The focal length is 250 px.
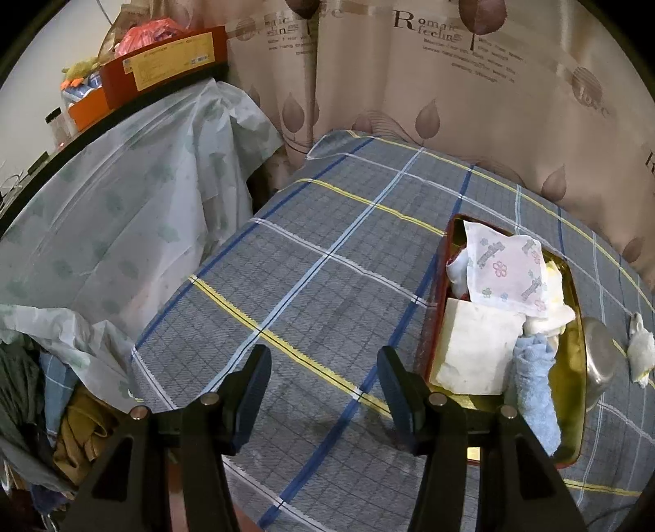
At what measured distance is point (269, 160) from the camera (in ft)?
2.375

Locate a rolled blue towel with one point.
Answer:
(532, 388)

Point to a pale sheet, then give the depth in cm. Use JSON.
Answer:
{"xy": [135, 213], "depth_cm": 47.9}

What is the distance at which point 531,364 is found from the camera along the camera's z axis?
0.426ft

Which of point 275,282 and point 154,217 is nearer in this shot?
point 275,282

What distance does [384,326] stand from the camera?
22.0cm

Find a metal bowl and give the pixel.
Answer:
(597, 364)

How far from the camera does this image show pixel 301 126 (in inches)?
17.74

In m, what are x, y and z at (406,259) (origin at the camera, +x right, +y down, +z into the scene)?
(0.092, -0.025, 0.266)

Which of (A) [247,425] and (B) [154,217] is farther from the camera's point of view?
(B) [154,217]

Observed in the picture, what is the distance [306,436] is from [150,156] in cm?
64.4

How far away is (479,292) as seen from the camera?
17.2cm

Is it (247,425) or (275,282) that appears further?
(275,282)

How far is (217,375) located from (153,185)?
54.8cm

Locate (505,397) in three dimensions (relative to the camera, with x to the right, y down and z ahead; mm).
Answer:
(151, 97, 151)

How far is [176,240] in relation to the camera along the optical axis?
22.78 inches

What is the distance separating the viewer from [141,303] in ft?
1.848

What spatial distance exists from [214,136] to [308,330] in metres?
0.608

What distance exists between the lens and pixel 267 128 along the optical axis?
61.1 centimetres

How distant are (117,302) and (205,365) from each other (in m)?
0.546

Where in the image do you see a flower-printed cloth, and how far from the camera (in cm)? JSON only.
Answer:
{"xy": [503, 269], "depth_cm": 17.0}

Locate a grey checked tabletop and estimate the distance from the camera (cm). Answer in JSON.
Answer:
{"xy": [327, 254], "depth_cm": 27.1}

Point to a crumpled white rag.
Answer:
[641,351]
